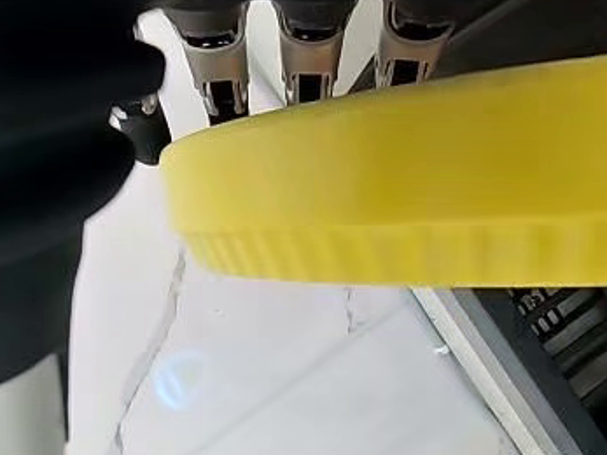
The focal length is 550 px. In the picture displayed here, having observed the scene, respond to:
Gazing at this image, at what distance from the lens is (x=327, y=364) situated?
1.692 ft

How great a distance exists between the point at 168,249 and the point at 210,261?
0.399 meters

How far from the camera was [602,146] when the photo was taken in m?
0.068

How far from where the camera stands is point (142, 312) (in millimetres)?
497

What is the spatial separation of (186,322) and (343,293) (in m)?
0.147

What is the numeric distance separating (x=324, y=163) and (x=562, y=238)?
0.035m

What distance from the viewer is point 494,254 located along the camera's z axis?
0.080 meters

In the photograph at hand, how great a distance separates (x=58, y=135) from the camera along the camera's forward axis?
0.196 ft

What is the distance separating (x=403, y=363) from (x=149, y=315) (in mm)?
238

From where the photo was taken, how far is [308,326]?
1.672 feet

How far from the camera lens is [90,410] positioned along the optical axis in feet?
1.615

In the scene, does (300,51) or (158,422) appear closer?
(300,51)

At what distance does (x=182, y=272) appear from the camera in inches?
19.53

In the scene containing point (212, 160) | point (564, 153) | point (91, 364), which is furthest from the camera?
point (91, 364)

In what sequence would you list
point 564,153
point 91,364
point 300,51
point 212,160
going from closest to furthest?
point 564,153
point 212,160
point 300,51
point 91,364

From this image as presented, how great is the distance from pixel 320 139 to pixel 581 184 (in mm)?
36

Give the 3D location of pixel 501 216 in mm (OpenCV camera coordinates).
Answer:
(26, -2, 75)

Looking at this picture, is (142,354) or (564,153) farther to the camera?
(142,354)

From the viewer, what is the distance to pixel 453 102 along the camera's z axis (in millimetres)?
78

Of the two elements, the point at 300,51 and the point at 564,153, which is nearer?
the point at 564,153

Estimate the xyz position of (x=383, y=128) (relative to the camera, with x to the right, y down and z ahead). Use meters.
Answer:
(0.012, -0.014, 0.081)

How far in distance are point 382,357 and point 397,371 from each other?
2.0 centimetres

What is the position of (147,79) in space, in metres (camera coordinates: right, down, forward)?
(-0.019, -0.018, 0.068)
